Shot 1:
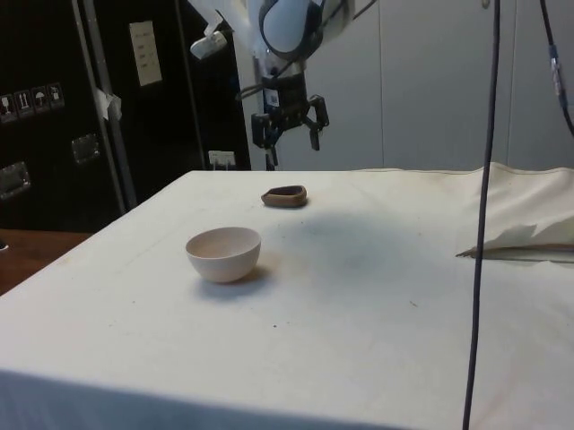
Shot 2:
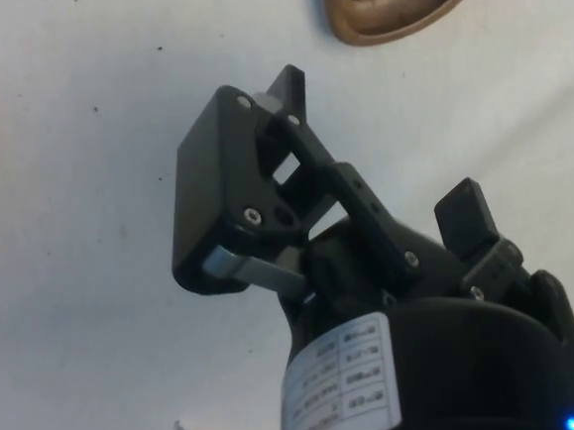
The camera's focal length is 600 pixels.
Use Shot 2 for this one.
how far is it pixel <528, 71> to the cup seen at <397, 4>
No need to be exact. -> approximately 10 centimetres
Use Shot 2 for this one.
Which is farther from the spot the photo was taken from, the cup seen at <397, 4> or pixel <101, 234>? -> pixel <101, 234>
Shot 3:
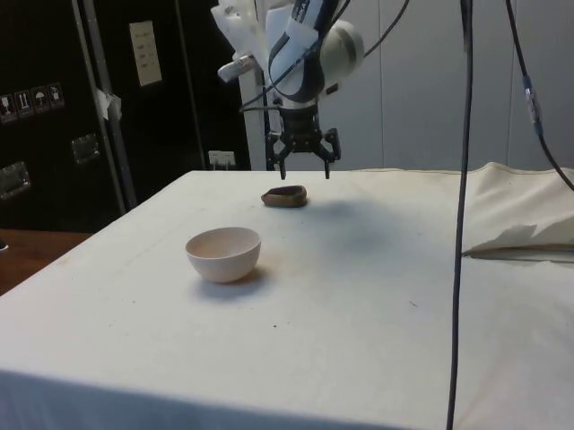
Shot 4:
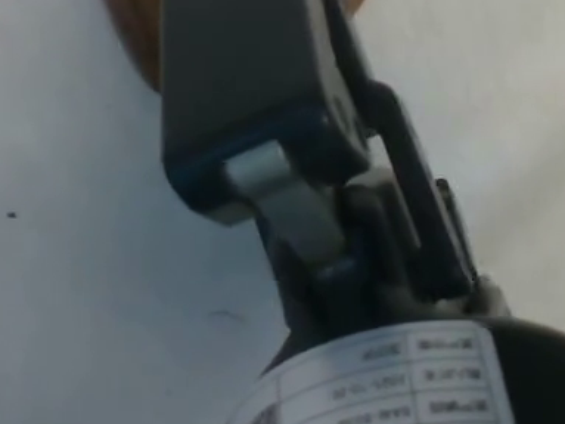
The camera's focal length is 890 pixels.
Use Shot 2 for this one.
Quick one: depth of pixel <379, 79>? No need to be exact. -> approximately 35 centimetres
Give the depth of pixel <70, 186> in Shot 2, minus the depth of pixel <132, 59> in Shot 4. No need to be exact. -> 10 centimetres
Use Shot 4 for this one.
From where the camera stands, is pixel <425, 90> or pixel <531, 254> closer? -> pixel <425, 90>
